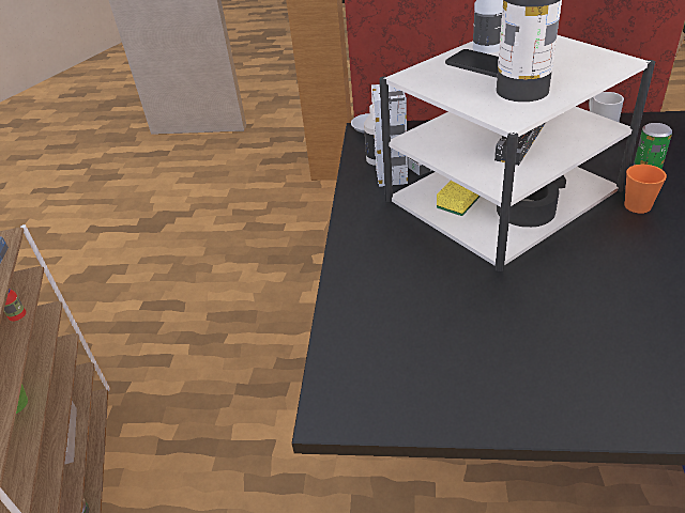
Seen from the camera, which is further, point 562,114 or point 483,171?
point 562,114

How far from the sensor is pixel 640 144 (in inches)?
47.92

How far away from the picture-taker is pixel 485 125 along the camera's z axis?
0.990 meters

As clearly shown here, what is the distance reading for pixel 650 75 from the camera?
1.114m

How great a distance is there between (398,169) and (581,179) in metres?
0.385

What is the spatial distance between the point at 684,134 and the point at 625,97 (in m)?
0.406

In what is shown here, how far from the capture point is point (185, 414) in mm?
1899

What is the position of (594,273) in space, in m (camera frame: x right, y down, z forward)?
(0.446, 0.029, 1.096)

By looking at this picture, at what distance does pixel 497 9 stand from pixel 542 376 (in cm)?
67.2

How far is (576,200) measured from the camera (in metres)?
1.249

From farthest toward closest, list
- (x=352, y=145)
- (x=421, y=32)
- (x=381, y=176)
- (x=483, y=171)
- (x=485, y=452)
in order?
(x=421, y=32) → (x=352, y=145) → (x=381, y=176) → (x=483, y=171) → (x=485, y=452)

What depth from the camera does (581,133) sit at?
1.193 metres

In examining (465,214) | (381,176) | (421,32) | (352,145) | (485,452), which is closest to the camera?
(485,452)

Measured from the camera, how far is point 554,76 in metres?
1.093

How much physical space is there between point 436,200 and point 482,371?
0.450m

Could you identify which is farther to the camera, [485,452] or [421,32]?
[421,32]

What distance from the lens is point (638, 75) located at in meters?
1.742

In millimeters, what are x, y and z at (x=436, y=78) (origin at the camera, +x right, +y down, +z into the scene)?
(171, -325, 1128)

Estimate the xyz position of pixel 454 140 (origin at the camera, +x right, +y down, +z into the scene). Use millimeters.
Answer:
(219, -227, 1212)

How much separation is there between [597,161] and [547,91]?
0.404 meters

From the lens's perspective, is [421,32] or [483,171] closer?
[483,171]

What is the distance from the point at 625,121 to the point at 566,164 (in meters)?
0.493

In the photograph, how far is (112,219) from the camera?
9.015ft
